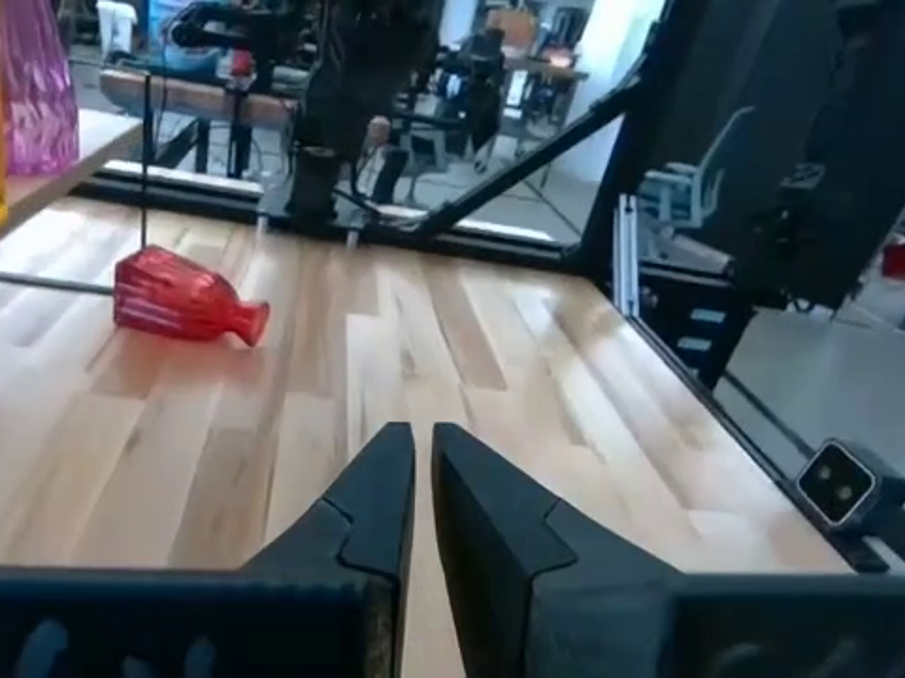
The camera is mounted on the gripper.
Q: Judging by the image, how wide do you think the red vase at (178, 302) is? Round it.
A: 6 cm
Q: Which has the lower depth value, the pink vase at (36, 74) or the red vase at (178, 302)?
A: The pink vase
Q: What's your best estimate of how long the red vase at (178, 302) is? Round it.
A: 12 cm
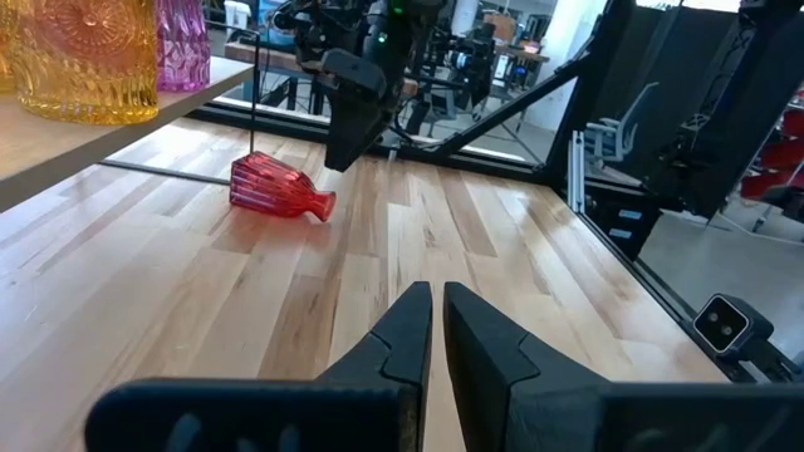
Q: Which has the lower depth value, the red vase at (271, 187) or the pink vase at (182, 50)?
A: The pink vase
